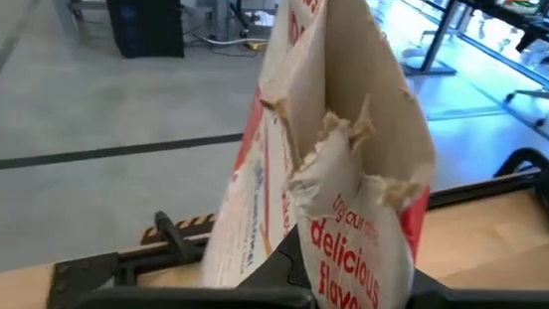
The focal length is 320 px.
Guess how far the point at (224, 62) is from the lens. I need it in feet. Return JSON.
Answer:
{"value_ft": 9}
Guess how far the point at (172, 43) is from the lens. I need it in feet. Return JSON.
Answer:
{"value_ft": 9}
Guess how far the point at (145, 52) is from the lens. I need it in feet. Return JSON.
Answer:
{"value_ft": 9}
Guess how far the point at (61, 240) is from the lens. I need it in feet. Return JSON.
Answer:
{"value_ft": 4}
Guess how far the point at (398, 2) is from the lens. I need it in feet. Return JSON.
Answer:
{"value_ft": 14}
